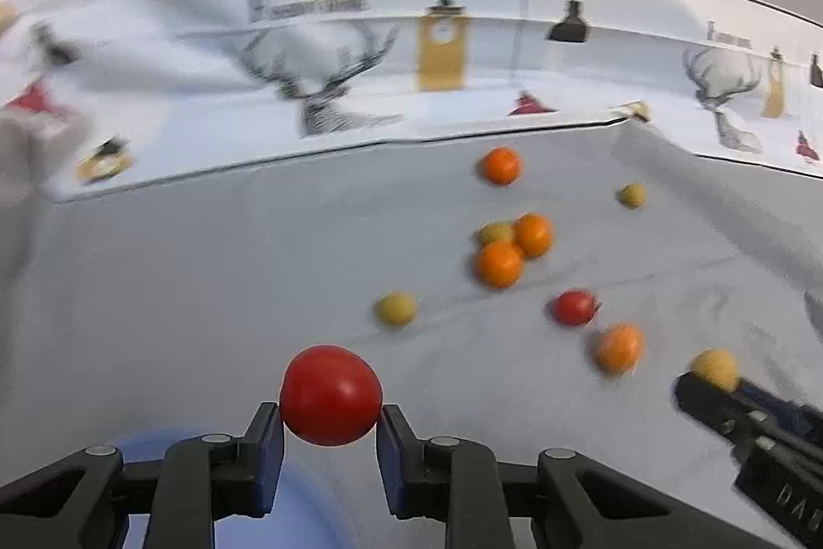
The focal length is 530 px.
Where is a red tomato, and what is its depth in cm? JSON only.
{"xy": [330, 395], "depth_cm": 14.2}
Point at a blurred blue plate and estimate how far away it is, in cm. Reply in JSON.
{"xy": [306, 518], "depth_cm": 28.9}
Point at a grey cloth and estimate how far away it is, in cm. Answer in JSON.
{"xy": [206, 283], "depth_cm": 41.7}
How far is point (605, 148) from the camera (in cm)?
54.3
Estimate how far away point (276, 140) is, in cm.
52.9
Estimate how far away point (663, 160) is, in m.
0.523
